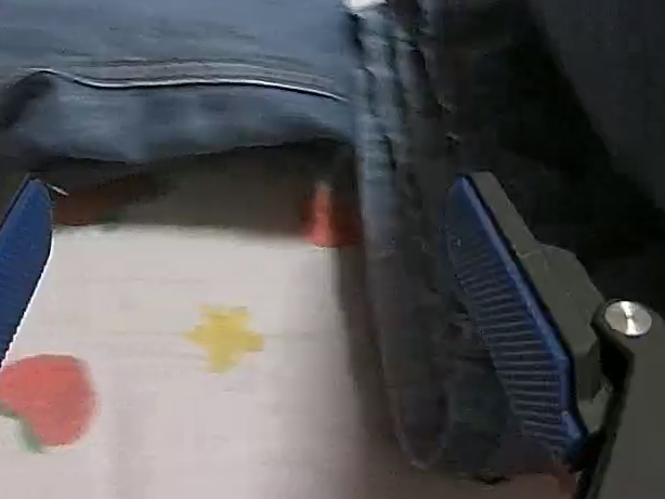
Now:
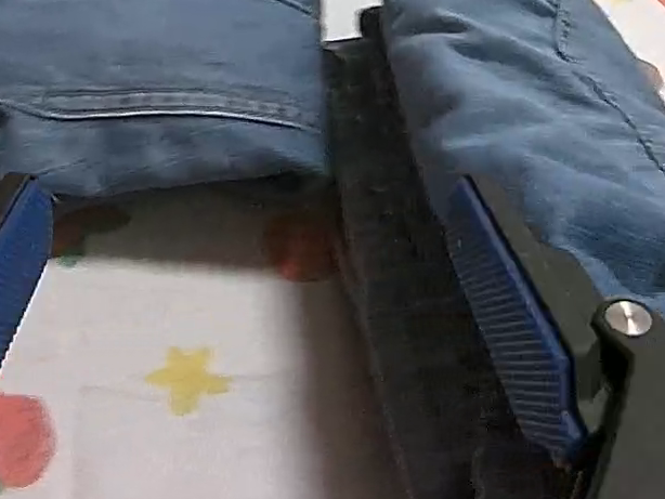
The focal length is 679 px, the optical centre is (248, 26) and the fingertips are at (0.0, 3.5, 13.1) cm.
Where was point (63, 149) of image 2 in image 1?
[105, 117]
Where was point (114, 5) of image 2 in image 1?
out of view
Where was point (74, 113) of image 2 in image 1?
[116, 81]
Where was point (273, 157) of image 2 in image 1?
[309, 123]
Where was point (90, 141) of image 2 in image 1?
[131, 108]
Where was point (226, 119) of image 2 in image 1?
[262, 88]
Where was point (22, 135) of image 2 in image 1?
[65, 103]
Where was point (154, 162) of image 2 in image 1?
[194, 128]
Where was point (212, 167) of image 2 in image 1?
[250, 132]
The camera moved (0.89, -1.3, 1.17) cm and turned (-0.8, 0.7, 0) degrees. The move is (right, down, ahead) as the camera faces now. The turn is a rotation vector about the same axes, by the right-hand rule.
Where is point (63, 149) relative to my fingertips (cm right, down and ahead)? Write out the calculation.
In image 1: (105, 117)
Lens distortion: too large to triangulate
Depth by eye ≈ 21.9 cm
Right of the camera ≈ -6.2 cm
Down from the camera ≈ 4.2 cm
From the fingertips = (right, down, depth) - fingertips = (-6.2, 4.2, 21.9) - (0.0, 3.5, 13.1) = (-6.2, 0.7, 8.8) cm
Between the fingers? no
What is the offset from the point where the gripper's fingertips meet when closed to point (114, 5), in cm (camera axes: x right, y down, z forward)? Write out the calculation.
In image 1: out of view, so can't triangulate
Depth by eye ≈ 26.4 cm
Right of the camera = (x - centre x) · depth / focal length = (114 - 248) · 26.4 / 679 = -5.2 cm
Down from the camera = (y - centre y) · depth / focal length = (5 - 26) · 26.4 / 679 = -0.8 cm
From the fingertips = (right, down, depth) - fingertips = (-5.2, -0.8, 26.4) - (0.0, 3.5, 13.1) = (-5.2, -4.3, 13.3) cm
Between the fingers? no
